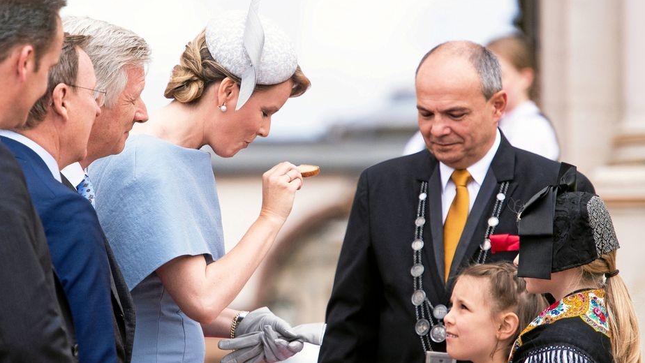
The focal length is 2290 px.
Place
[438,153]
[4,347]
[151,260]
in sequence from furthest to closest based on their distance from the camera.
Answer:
[438,153]
[151,260]
[4,347]

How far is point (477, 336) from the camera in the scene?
5887 mm

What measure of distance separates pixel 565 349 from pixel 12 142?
4.35 feet

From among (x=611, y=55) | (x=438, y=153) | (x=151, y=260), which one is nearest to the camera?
(x=151, y=260)

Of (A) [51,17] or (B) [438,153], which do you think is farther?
(B) [438,153]

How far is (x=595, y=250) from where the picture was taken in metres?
5.24

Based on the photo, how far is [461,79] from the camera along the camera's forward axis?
6685 mm

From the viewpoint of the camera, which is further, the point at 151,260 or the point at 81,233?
the point at 151,260

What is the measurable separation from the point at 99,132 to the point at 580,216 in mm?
1129

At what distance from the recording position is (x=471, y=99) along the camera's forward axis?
667 cm

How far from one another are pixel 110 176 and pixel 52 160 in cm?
106

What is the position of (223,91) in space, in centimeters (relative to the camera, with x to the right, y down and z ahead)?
(-26, -23, 593)

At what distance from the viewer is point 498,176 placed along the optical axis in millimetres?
6617

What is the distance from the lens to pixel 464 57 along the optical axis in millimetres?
6784

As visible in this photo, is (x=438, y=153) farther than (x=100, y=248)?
Yes

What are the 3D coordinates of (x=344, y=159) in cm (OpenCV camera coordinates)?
(18, -18, 1846)

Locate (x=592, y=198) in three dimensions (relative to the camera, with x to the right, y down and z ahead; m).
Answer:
(0.64, 0.04, 5.41)

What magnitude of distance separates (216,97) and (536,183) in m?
1.07

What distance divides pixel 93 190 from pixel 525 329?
1.21m

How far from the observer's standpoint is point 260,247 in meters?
5.68

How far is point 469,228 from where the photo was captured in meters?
6.47

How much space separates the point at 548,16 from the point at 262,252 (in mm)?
10428

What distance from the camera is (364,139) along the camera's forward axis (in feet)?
61.4
